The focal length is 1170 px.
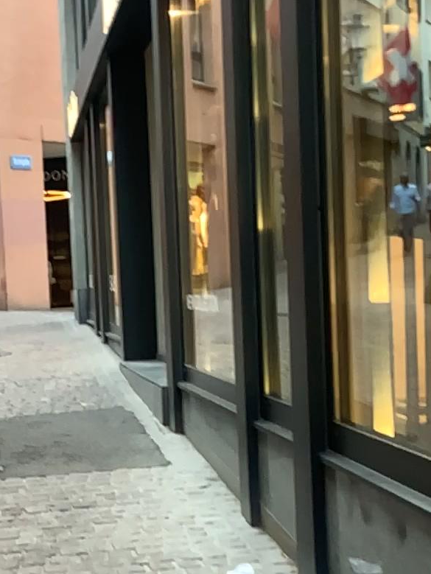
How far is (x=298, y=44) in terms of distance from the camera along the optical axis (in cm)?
385

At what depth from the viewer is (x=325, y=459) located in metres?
3.74

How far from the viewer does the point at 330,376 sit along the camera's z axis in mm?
3813

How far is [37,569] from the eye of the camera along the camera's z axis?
429 centimetres

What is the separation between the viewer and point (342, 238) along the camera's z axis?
3.83 meters
